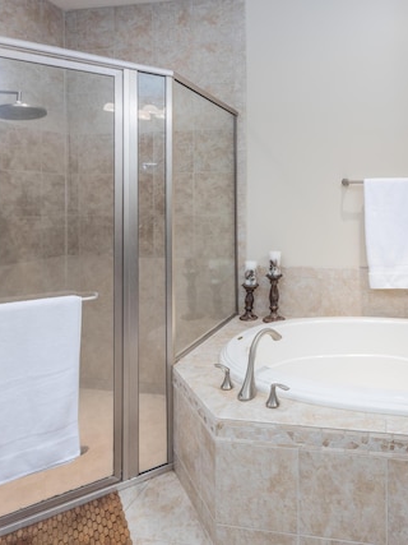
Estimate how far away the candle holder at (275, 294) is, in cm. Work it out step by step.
Opposite edges: (273, 274), (273, 322)
Physical span ≈ 28.2 cm
Span in pixels = 322 - 274 = 48 px
Focal length ≈ 450 px
Distance = focal length · physical span / span in pixels = 450 · 28.2 / 48 = 264.4 cm
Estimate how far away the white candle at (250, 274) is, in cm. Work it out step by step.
Opposite edges: (251, 260), (249, 285)
Physical span ≈ 15.1 cm
Span in pixels = √((251 - 249)² + (285 - 260)²) = 25 px
Distance = focal length · physical span / span in pixels = 450 · 15.1 / 25 = 271.8 cm
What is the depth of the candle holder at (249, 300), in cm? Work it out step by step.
Opposite edges: (251, 285), (248, 321)
Physical span ≈ 21.9 cm
Span in pixels = √((251 - 248)² + (321 - 285)²) = 36 px
Distance = focal length · physical span / span in pixels = 450 · 21.9 / 36 = 273.8 cm
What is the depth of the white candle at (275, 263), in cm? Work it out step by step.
Opposite edges: (274, 250), (274, 276)
Physical span ≈ 15.0 cm
Span in pixels = 276 - 250 = 26 px
Distance = focal length · physical span / span in pixels = 450 · 15.0 / 26 = 259.6 cm
